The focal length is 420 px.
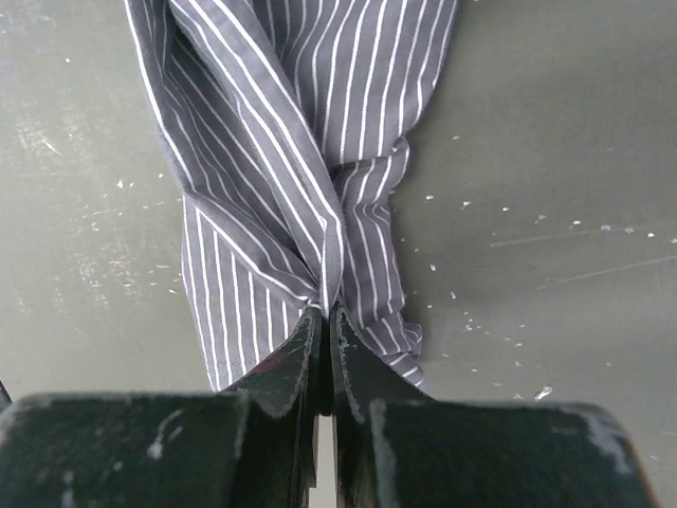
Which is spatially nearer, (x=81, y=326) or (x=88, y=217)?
(x=88, y=217)

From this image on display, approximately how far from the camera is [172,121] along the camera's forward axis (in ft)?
0.435

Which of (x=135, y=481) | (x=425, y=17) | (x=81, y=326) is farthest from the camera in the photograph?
(x=81, y=326)

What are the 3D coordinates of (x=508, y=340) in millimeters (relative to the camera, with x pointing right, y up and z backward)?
(76, -37, -185)

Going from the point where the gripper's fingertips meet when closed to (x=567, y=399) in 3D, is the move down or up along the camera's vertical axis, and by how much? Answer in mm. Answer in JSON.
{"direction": "down", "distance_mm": 46}

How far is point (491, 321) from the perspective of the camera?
0.603 feet

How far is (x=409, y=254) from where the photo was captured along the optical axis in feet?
0.589

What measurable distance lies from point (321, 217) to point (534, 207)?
8.8 cm

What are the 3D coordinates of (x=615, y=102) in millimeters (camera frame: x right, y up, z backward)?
(99, 55, -146)

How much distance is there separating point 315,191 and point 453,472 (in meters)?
0.111

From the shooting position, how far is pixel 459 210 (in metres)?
0.169

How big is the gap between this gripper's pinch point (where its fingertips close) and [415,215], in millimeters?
57

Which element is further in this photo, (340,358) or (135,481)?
(340,358)

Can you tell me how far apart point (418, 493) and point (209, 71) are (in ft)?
0.479

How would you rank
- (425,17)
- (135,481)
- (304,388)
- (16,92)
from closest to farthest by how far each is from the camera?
(135,481)
(304,388)
(425,17)
(16,92)

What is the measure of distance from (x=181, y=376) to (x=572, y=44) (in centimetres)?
23.4

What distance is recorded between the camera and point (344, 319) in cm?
12.6

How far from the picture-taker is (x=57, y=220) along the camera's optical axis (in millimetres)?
206

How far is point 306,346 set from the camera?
0.103 metres

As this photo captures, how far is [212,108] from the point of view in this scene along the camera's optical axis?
0.472 ft

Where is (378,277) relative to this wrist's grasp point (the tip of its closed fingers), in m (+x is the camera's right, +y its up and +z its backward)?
(0.019, 0.012, -0.010)

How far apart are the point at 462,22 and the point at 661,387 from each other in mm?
175

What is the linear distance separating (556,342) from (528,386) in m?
0.026

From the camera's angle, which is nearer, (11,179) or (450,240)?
(450,240)

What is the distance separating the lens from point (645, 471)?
0.644ft

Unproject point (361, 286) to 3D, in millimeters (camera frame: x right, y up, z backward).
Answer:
(9, -11, -158)

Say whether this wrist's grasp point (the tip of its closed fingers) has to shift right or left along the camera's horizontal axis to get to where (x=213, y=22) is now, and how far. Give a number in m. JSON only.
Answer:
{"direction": "left", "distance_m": 0.034}
